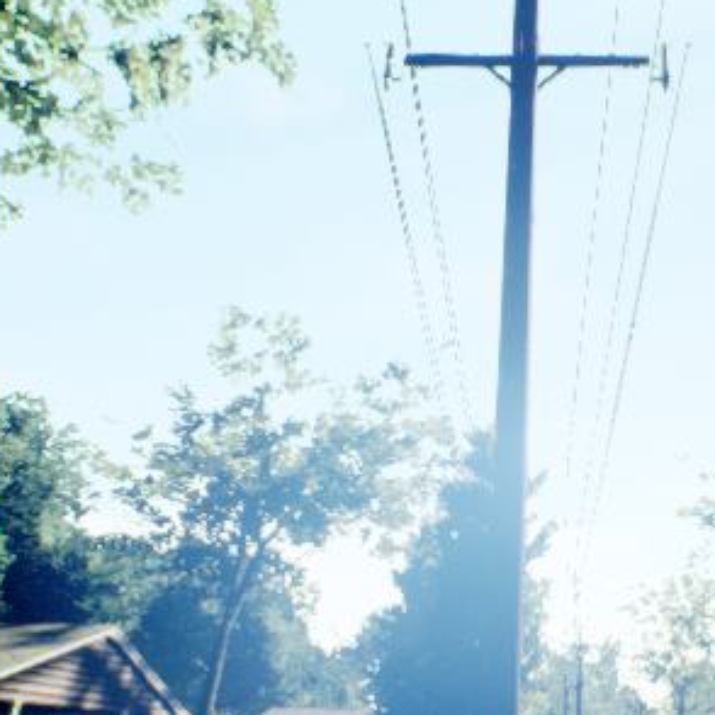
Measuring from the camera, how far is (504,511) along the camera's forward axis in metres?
4.67

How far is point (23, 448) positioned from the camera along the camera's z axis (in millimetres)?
57372

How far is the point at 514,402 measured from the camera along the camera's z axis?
5.01m

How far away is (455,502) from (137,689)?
12.6 meters

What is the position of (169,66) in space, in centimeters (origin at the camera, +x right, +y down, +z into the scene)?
(-463, -755, 2357)

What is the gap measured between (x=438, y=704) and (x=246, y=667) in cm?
5253

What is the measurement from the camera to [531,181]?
589 centimetres

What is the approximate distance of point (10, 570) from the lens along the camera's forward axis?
53263 mm

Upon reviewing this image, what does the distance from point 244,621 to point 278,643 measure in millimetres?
4028

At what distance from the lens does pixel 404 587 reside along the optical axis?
57.5 metres

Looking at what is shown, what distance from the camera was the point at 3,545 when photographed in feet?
168

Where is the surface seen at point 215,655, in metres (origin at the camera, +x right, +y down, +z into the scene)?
(-6.10, 13.57, 35.65)

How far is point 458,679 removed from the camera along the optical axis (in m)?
26.4

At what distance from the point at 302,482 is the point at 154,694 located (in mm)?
14824

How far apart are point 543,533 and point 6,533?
3967 cm

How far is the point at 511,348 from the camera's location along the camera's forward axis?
205 inches

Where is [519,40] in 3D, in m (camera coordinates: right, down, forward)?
(1.36, -2.51, 6.48)

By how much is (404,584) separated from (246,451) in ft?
87.8
